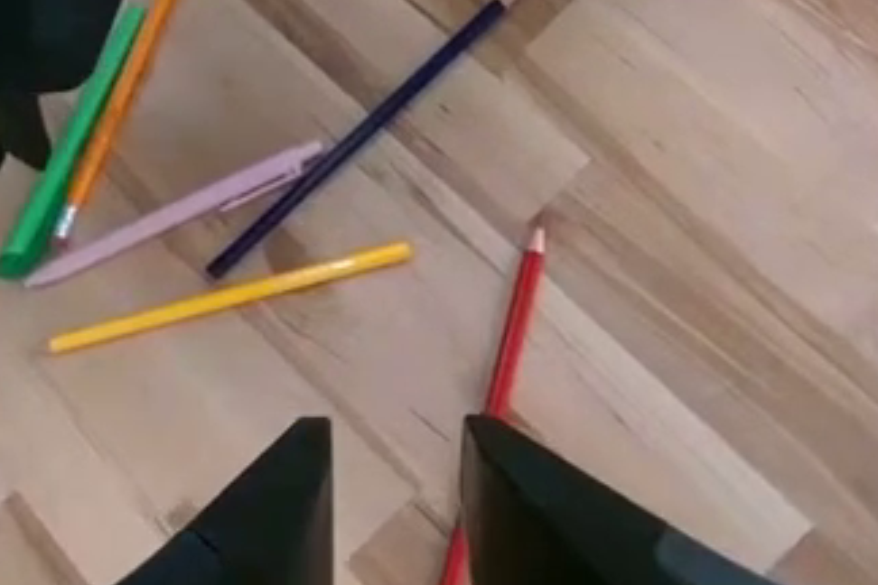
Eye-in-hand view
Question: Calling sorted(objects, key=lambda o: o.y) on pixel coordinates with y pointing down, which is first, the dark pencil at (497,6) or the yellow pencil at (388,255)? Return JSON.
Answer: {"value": "the dark pencil"}

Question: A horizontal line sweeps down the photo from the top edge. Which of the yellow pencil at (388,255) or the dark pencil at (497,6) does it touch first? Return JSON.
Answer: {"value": "the dark pencil"}

